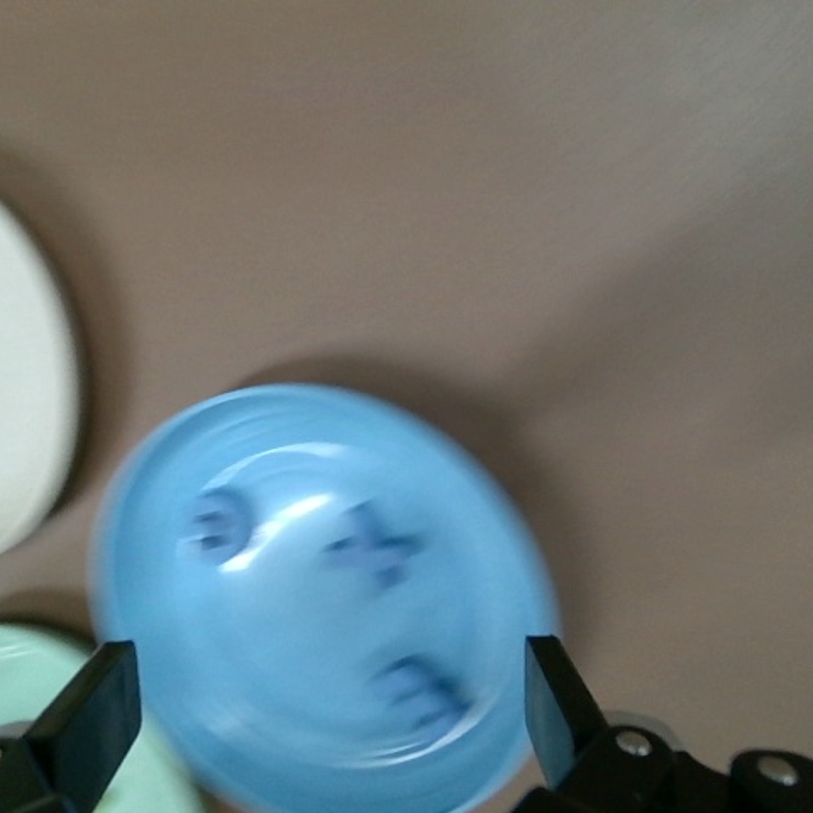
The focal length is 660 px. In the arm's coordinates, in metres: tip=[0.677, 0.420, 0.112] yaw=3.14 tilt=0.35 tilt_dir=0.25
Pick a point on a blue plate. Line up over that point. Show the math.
Blue plate: at (324, 595)
Spot straight below the gripper: (435, 511)
Offset right in the image ~ -0.048 m
Offset up in the image ~ -0.043 m
Image right, in the arm's axes = (cos(yaw), sin(yaw)) = (cos(3.14), sin(3.14)) = (-1.000, 0.002)
Image up, in the arm's axes = (-sin(yaw), cos(yaw)) = (-0.002, -1.000)
Move = offset right * image right + offset up * image up = -0.048 * (-1.000, 0.002) + (-0.043) * (-0.002, -1.000) = (0.048, 0.043) m
Goal = tip + move = (0.677, 0.420) + (0.048, 0.043) = (0.725, 0.463) m
Length of the move = sqrt(0.048**2 + 0.043**2) = 0.064 m
Lined up to begin with (within 0.02 m)? 0.064 >= 0.02, so no
